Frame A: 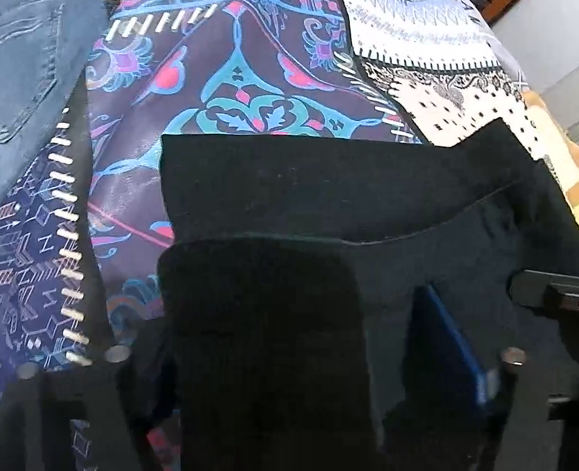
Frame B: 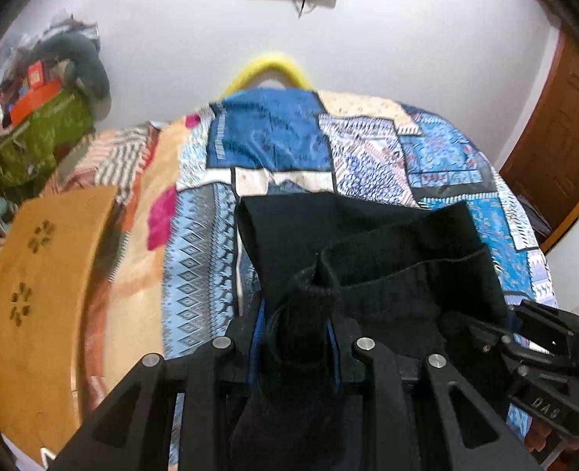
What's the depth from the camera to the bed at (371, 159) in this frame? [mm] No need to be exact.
372
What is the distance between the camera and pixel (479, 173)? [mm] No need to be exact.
373
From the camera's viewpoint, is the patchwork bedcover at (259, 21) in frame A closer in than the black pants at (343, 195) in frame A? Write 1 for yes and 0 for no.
0
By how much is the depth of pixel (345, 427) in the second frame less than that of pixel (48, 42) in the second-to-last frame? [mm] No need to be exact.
97
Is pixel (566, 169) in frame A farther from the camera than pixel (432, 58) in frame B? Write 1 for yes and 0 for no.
0
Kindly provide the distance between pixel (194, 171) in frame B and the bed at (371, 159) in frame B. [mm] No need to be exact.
280
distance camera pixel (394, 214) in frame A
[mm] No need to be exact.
133
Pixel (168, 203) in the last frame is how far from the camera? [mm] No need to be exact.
279
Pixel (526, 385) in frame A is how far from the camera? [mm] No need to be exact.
58
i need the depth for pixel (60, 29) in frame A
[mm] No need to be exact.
199
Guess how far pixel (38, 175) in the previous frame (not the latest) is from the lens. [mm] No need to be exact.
156
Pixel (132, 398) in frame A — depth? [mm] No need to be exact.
69
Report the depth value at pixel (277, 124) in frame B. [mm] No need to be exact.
350
